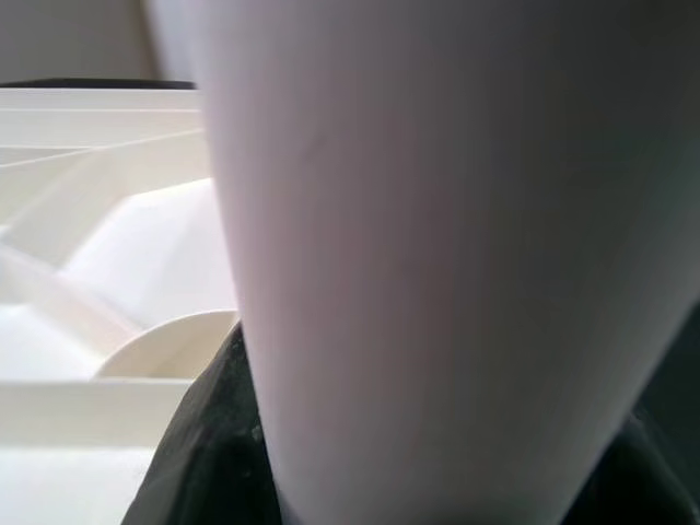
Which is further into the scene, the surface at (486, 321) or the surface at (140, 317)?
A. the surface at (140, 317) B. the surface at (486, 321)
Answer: A
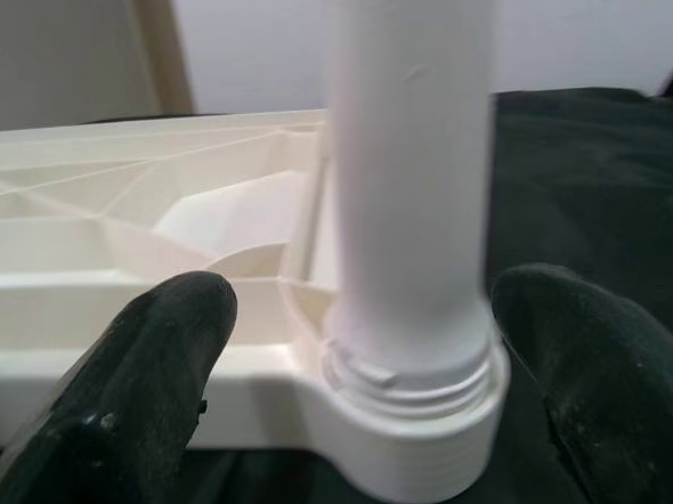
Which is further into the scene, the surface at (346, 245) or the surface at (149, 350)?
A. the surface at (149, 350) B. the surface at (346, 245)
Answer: B
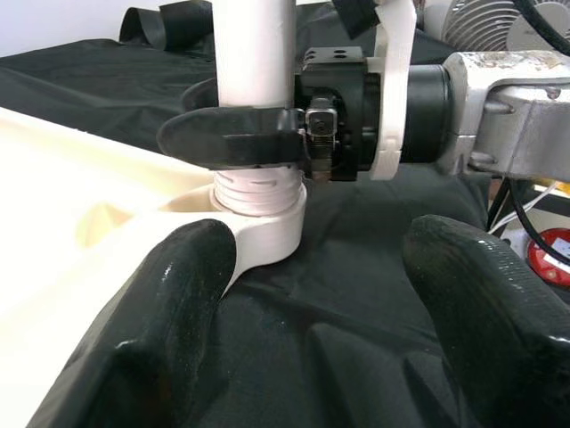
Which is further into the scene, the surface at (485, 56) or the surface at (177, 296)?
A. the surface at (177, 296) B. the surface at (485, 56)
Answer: B
